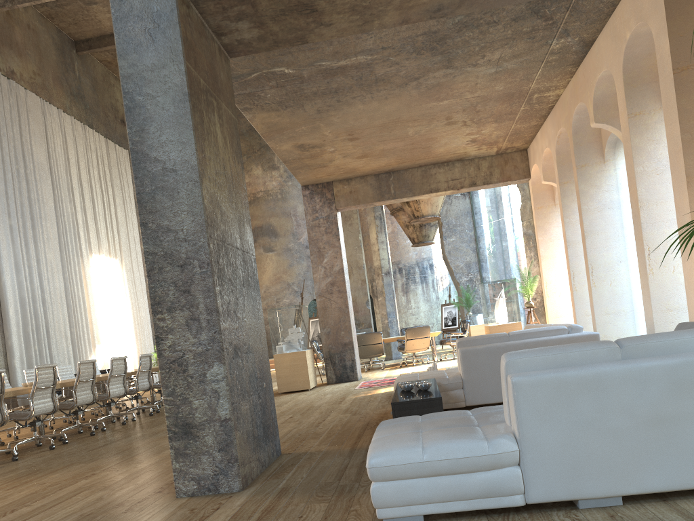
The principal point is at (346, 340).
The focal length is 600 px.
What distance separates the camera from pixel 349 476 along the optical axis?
3.81m

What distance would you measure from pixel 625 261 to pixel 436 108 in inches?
131

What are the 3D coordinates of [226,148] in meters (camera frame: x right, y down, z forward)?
(-0.90, -1.43, 4.44)

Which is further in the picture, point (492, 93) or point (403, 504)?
point (492, 93)

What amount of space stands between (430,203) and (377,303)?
985 cm

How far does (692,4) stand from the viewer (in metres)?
5.03

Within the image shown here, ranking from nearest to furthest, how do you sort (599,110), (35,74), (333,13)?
(333,13)
(599,110)
(35,74)

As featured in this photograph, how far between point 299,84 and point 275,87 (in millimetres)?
279

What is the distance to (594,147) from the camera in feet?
26.6

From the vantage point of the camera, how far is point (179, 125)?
3.78m

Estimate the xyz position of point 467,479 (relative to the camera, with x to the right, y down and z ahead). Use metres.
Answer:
(0.54, 0.62, 2.67)

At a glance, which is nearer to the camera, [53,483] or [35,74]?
[53,483]

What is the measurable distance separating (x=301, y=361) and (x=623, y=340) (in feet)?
26.7

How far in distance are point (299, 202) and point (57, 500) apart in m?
22.5

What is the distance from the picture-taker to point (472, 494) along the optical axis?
267 centimetres

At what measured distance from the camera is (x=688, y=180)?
507 cm

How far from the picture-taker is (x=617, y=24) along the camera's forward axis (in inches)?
240

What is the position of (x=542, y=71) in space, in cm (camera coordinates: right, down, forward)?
(245, -337, 745)

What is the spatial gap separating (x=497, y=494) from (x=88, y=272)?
18.0 m

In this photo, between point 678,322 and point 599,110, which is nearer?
point 678,322

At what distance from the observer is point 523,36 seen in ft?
21.1

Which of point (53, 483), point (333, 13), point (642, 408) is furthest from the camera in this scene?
point (53, 483)

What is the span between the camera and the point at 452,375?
5.99 metres
